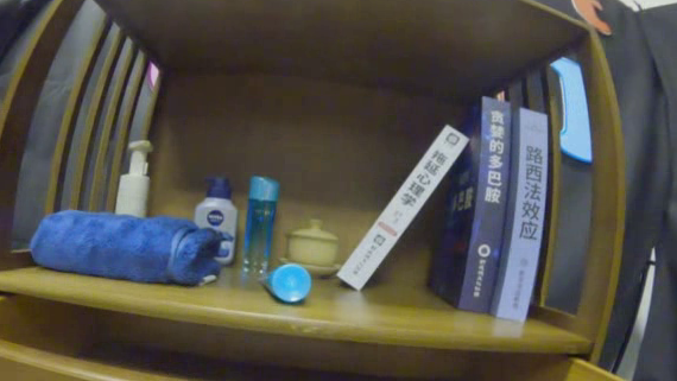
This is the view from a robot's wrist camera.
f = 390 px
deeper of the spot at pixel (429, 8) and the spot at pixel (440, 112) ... the spot at pixel (440, 112)
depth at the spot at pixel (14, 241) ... 51.0 centimeters
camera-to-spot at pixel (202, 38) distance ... 52.0 centimeters
